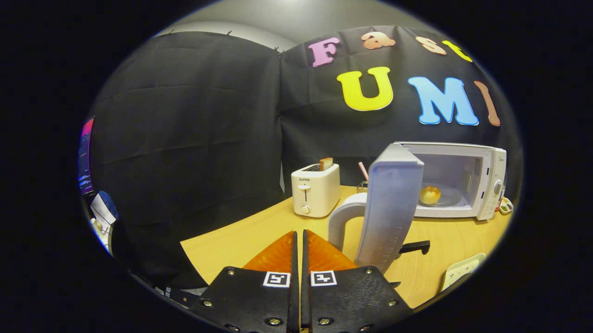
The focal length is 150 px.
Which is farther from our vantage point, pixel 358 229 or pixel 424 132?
pixel 424 132

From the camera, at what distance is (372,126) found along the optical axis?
2.153ft

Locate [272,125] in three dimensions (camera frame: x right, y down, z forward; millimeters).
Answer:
(-177, -344, 905)

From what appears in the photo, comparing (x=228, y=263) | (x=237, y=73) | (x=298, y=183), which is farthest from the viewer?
(x=237, y=73)

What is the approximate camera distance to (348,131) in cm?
73.6

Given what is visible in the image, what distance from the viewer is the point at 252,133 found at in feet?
2.658

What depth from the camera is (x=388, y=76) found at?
527mm

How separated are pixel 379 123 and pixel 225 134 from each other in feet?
2.546

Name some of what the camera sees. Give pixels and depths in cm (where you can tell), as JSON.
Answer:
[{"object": "white jug handle", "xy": [345, 219]}, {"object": "microwave", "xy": [484, 180]}, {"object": "glass plate", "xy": [447, 200]}, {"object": "white power strip", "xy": [463, 269]}, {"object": "wooden worktop", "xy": [241, 236], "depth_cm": 35.7}, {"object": "small round bun", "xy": [430, 194], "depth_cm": 31.0}]

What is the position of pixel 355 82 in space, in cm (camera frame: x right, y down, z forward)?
(29.9, -56.7, 64.9)

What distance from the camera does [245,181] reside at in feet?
2.656

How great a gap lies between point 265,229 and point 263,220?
61 millimetres

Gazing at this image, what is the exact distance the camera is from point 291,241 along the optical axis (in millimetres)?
120

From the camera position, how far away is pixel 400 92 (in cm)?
51.9

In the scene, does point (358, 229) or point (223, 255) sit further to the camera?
point (358, 229)

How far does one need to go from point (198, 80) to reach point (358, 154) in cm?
96.7

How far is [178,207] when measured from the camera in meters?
0.536

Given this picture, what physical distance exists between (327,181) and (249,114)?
0.656 metres
